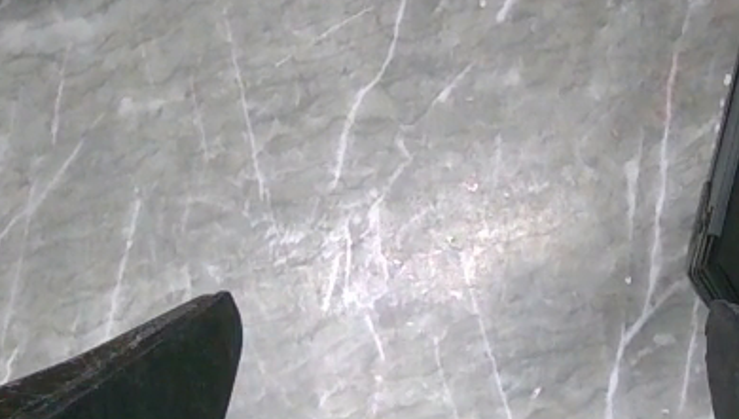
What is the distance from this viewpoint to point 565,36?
1.148 ft

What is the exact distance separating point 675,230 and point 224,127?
208mm

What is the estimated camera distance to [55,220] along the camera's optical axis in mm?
412

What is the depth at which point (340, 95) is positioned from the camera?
0.377 m

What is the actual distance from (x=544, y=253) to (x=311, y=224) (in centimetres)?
10.6

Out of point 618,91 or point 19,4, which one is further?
point 19,4

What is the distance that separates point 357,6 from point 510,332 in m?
0.161

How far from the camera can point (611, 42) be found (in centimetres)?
34.4

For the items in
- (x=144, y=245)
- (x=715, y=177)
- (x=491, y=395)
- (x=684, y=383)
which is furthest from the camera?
(x=144, y=245)

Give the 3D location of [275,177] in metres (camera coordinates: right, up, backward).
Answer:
(-0.041, 0.015, -0.383)

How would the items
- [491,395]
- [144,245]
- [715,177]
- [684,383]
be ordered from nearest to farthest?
[715,177]
[684,383]
[491,395]
[144,245]

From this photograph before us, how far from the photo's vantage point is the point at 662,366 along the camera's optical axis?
0.333 metres

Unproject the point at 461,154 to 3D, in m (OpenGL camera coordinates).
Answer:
(0.042, 0.024, -0.360)

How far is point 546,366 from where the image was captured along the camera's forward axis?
34.7cm

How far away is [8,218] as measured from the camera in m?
0.419

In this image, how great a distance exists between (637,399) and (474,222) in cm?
10.4

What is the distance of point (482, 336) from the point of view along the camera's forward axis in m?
0.355

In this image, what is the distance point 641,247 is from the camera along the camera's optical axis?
33.8 centimetres

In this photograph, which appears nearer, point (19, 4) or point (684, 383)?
point (684, 383)

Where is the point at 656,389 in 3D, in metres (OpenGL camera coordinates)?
(0.122, -0.077, -0.334)

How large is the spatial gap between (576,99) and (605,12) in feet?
0.131

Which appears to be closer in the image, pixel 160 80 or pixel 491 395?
pixel 491 395

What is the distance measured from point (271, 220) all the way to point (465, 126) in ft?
0.322
